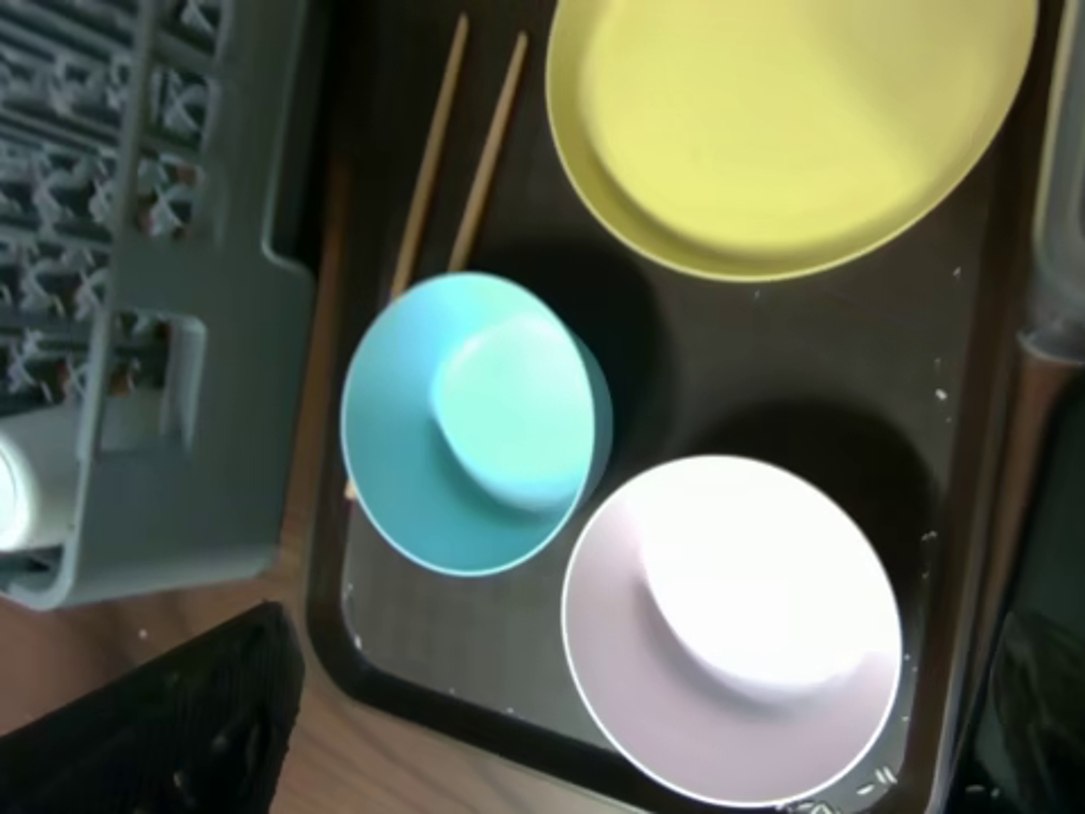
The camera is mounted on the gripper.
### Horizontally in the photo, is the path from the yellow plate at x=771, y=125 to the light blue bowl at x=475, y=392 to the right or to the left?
Left

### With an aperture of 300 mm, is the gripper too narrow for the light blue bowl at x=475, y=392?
No

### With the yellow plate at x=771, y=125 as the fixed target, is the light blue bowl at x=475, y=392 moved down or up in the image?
Up

